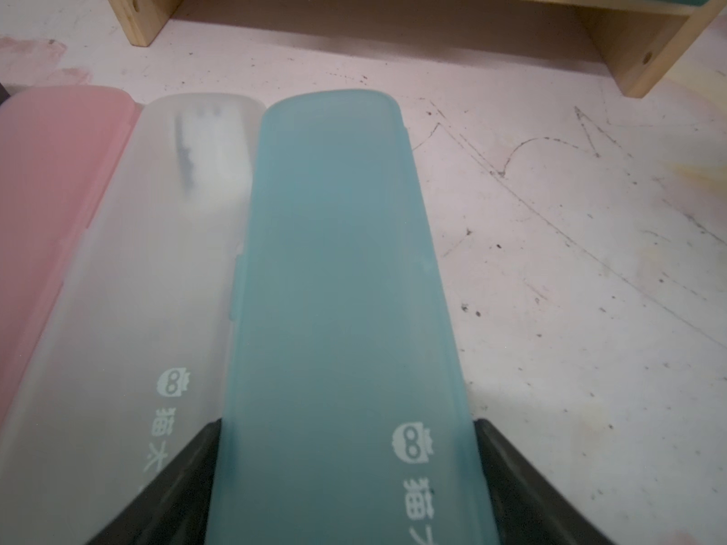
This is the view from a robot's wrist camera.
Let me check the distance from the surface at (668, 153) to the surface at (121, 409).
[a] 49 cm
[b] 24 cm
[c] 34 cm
[c]
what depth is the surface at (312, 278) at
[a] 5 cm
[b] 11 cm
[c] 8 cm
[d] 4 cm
[b]
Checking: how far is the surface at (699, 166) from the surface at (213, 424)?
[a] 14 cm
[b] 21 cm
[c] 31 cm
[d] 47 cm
[c]
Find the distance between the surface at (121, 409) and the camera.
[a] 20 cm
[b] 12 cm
[b]
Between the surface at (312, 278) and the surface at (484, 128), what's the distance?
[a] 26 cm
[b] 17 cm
[b]
